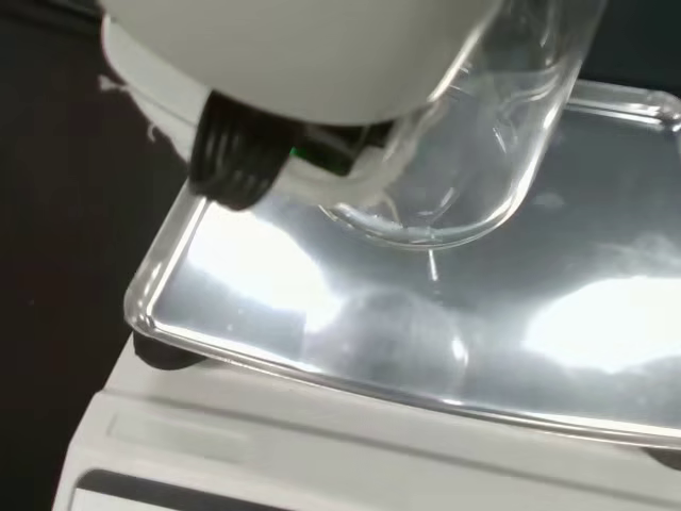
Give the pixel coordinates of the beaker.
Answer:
(479, 160)

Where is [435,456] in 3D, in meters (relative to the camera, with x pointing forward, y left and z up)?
(0.187, -0.026, -0.057)

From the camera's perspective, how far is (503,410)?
188 mm

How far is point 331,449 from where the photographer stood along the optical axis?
188 mm

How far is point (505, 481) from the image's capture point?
183mm

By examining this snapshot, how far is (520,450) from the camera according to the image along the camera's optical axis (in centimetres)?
19.0

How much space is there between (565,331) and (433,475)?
61 millimetres

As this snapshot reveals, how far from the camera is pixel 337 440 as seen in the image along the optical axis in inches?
7.49

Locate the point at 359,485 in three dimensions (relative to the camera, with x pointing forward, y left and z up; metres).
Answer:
(0.181, -0.004, -0.064)

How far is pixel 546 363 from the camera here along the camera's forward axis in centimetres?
19.6

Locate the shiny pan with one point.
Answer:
[320,320]

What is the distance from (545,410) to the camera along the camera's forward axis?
188 millimetres

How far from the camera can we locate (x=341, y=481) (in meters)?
0.181
